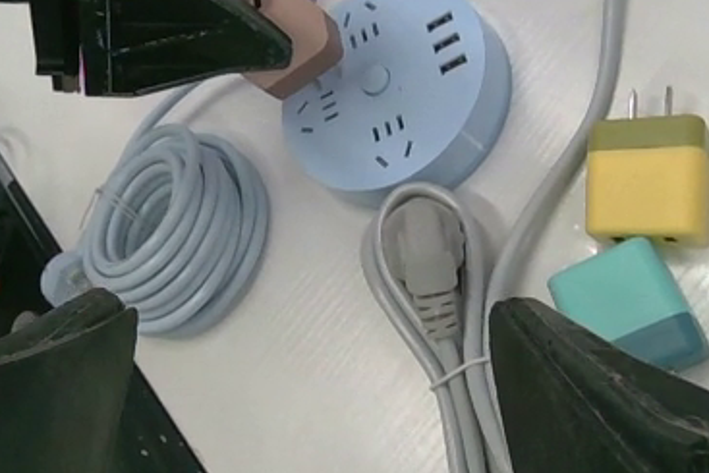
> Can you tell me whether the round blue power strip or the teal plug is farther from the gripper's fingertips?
the round blue power strip
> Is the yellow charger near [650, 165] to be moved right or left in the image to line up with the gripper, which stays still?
left
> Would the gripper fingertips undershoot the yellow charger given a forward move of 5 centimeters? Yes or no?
yes
